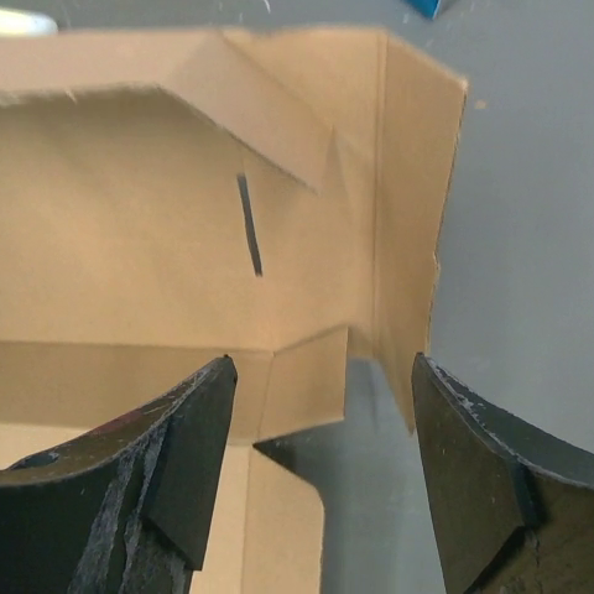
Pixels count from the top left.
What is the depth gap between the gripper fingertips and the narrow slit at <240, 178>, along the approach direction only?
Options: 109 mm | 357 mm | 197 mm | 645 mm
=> 109 mm
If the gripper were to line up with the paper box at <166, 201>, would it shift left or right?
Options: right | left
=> left
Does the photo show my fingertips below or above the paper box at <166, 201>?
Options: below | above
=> below
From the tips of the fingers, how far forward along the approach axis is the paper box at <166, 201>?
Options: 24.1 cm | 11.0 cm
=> 11.0 cm
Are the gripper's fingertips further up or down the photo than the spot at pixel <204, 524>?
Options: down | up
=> up
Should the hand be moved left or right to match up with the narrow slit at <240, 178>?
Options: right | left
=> left
